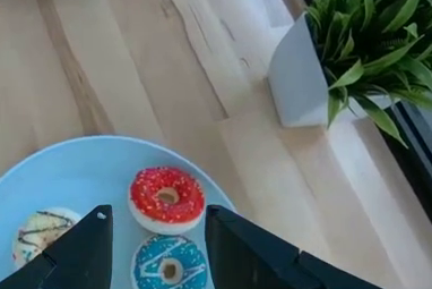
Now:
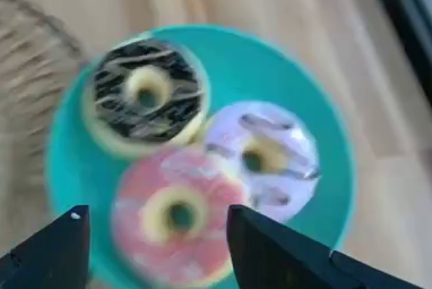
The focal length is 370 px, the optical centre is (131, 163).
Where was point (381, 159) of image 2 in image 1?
out of view
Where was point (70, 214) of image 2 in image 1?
on the gripper
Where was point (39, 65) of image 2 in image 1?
out of view
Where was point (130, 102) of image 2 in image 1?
out of view
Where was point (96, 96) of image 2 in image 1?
out of view
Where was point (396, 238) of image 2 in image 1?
out of view
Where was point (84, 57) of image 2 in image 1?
out of view
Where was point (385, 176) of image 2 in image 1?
out of view
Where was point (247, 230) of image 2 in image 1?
on the gripper
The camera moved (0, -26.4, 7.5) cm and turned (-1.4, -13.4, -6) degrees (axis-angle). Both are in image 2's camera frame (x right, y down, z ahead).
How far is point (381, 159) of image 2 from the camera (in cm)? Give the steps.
In image 1: out of view, so can't triangulate
Depth ≈ 26.1 cm
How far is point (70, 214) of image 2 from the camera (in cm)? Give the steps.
In image 1: it moves with the camera, so can't triangulate
Depth ≈ 10.0 cm
